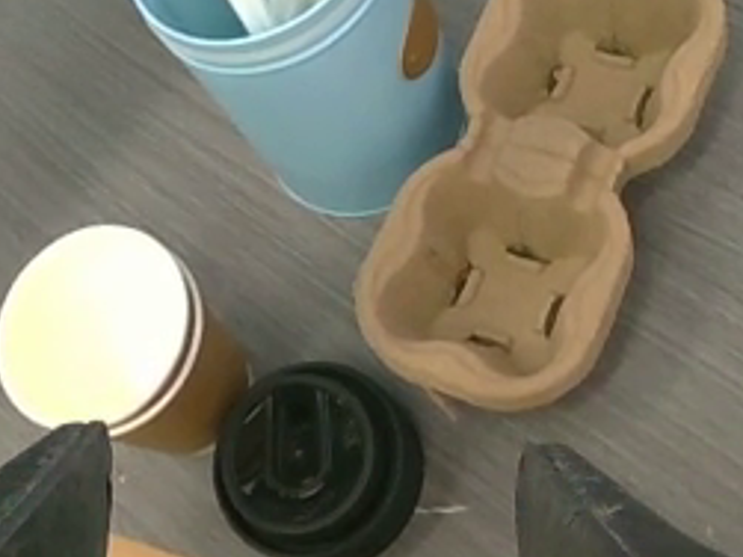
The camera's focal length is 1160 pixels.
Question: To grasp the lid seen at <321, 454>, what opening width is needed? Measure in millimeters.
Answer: Approx. 88 millimeters

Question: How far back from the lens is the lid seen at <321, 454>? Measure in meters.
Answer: Approx. 0.493 meters

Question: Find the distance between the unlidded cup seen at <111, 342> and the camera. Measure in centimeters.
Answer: Approx. 46.9 centimeters

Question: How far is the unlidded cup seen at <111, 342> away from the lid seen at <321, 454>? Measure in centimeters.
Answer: Approx. 10.0 centimeters

